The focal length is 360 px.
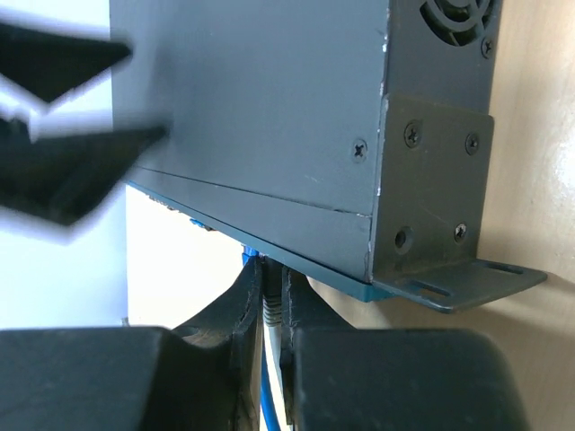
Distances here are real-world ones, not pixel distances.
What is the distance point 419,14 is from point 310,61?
1.14 inches

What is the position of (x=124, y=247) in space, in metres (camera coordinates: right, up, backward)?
(-0.344, -0.061, -0.737)

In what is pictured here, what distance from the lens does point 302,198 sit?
0.327ft

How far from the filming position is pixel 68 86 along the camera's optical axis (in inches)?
9.28

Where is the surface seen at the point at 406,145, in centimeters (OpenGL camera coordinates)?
(2.6, 1.6, -7.9)

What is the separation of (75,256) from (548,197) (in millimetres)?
783

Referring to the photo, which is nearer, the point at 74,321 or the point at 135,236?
the point at 135,236

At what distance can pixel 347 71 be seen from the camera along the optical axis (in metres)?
0.083

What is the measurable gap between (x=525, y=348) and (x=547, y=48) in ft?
0.247

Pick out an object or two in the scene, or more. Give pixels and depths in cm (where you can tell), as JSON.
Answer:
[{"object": "mounting ear", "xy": [440, 197], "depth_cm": 8.7}, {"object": "plug", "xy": [270, 308]}]

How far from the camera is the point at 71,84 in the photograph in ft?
0.772

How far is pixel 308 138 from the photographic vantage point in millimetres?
96

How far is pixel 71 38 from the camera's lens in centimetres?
21.6

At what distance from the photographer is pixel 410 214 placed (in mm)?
82

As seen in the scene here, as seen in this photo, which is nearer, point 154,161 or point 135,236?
point 154,161

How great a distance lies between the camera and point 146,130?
19.8cm

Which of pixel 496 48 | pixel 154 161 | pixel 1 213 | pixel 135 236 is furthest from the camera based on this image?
pixel 135 236

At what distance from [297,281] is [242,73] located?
0.247 ft
